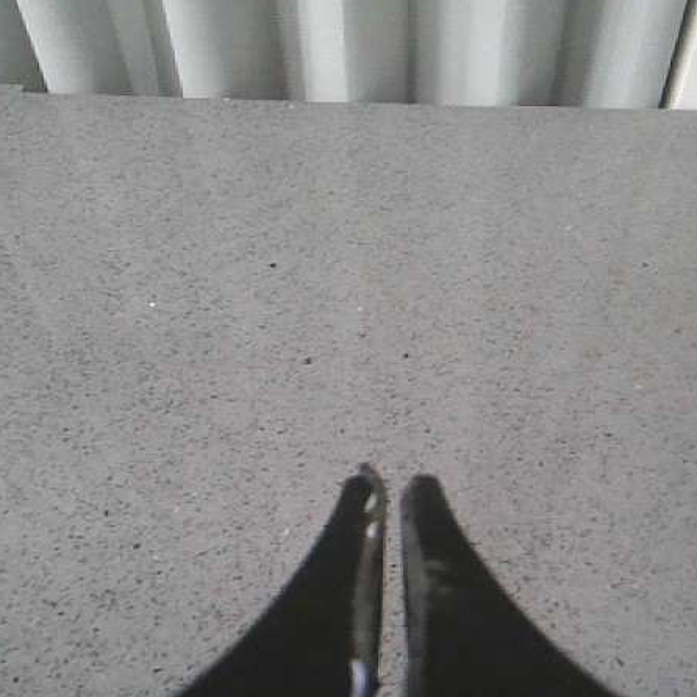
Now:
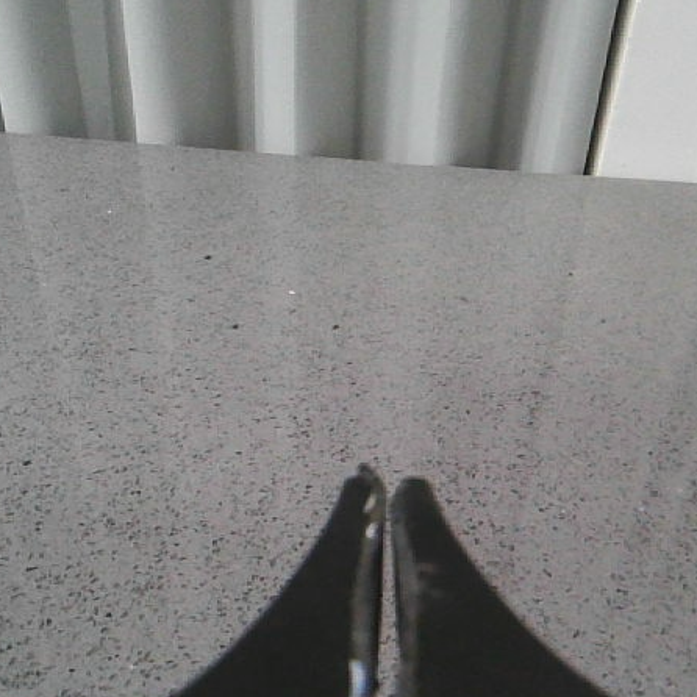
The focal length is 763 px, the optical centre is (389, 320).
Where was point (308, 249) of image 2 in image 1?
[372, 243]
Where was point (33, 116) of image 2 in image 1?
[74, 72]
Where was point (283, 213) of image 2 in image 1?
[342, 191]
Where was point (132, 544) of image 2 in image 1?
hidden
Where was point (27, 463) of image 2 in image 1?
[139, 542]
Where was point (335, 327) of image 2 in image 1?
[406, 352]
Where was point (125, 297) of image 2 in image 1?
[200, 324]
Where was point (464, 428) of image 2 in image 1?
[540, 481]
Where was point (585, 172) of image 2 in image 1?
[661, 105]
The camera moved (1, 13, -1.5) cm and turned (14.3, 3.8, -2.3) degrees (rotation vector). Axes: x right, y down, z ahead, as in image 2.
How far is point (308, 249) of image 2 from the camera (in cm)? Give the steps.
Match in image 1: (372, 243)
Lens distortion: small
With the camera's turn undone = (372, 243) rotated by (-14.3, -3.8, 2.3) degrees = (320, 433)
Disparity in y = 433 - 249 = 184 px
Pixels from centre = 433 - 320 = 113 px
Depth = (focal length × move down - pixels from centre × move ahead) / disparity = (763 × 13 - 113 × (-1.5)) / 184 = (9919 - (-169.5)) / 184 = 10088.5 / 184 = 54.8 cm
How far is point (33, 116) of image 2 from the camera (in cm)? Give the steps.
Match in image 1: (74, 72)
Lens distortion: small
With the camera's turn undone = (74, 72) rotated by (-14.3, -3.8, 2.3) degrees = (37, 254)
Disparity in y = 254 - 116 = 138 px
Pixels from centre = 254 - 320 = -66 px
Depth = (focal length × move down - pixels from centre × move ahead) / disparity = (763 × 13 - (-66) × (-1.5)) / 138 = (9919 - 99) / 138 = 9820 / 138 = 71.2 cm
